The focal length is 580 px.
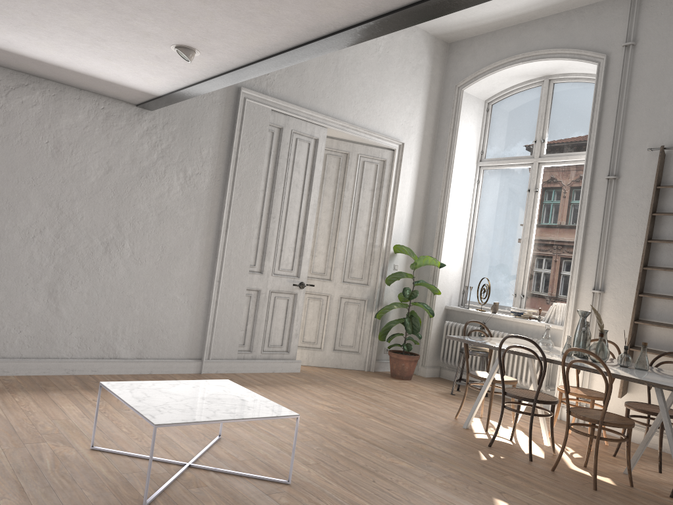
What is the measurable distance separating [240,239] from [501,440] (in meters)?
3.18

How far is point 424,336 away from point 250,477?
455 cm

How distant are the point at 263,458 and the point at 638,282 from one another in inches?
154

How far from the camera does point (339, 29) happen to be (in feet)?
9.84

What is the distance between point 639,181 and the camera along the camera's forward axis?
569 centimetres

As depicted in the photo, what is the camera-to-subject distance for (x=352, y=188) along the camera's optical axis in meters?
7.24

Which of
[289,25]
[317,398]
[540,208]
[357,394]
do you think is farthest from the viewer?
[540,208]

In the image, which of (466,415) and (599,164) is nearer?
(466,415)

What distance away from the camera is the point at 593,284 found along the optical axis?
592cm

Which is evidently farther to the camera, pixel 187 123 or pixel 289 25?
pixel 187 123

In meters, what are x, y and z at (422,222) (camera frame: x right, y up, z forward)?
(1.14, 0.47, 7.77)

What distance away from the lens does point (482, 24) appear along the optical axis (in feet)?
23.4

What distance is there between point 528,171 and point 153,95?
4597 millimetres

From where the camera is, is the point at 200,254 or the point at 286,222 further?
the point at 286,222

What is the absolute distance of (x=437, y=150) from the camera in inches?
306

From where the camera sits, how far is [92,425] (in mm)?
3838

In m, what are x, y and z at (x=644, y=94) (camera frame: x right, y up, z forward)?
(3.03, 1.61, 5.74)

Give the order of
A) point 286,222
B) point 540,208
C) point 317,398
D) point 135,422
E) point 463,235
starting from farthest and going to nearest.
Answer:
point 463,235, point 540,208, point 286,222, point 317,398, point 135,422

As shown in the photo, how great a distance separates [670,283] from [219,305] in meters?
4.33

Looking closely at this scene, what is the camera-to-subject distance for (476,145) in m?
7.79

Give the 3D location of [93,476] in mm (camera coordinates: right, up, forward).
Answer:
(-1262, -1137, 3029)

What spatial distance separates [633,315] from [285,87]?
4175 millimetres

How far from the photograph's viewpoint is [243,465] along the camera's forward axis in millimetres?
3471
